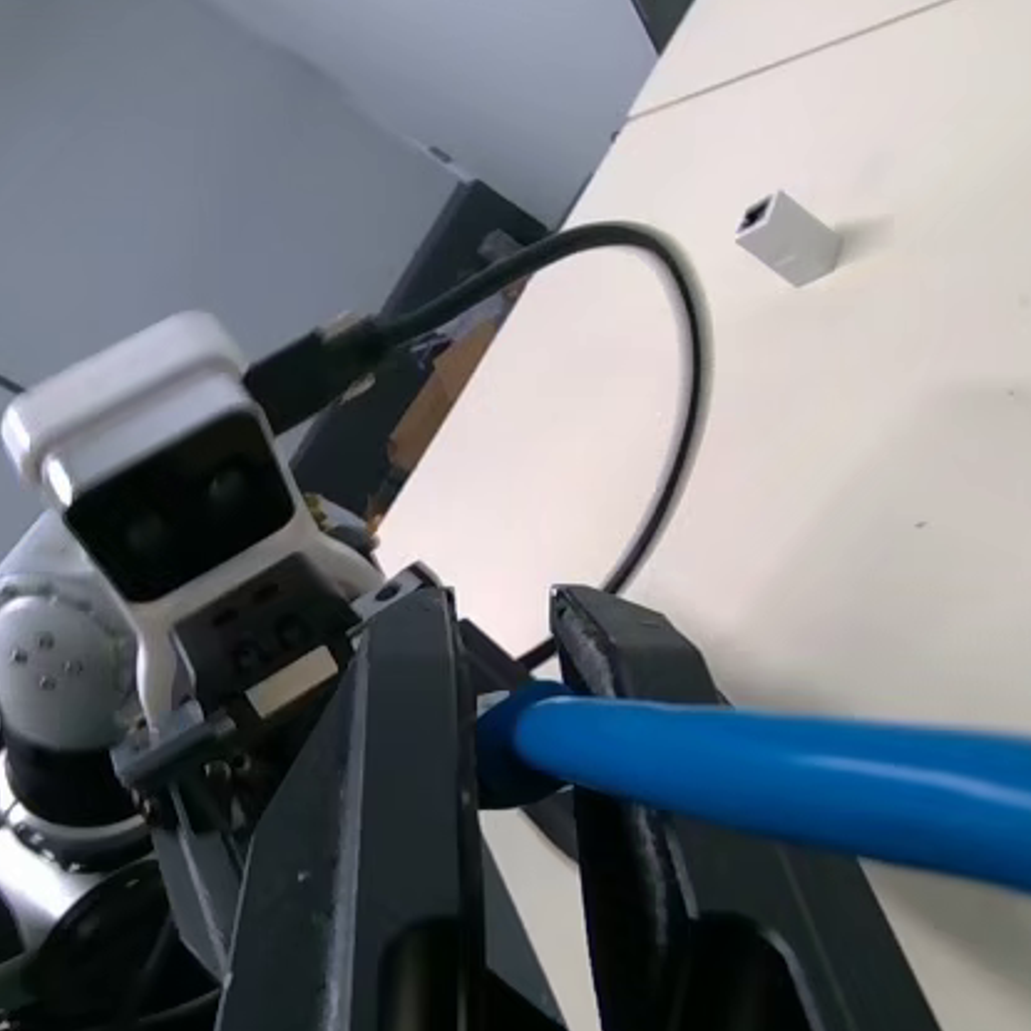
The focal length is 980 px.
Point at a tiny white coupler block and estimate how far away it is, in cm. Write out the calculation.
Position in the image: (778, 232)
Opposite edges: (747, 208), (828, 269)
Apparent size = √((828 − 747)² + (269 − 208)²) = 101 px
Physical size ≈ 4.0 cm
Depth = focal length × physical size / apparent size = 980 × 4.0 / 101 = 38.8 cm
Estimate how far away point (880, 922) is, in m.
0.061
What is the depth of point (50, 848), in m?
0.317
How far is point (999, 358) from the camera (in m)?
0.270
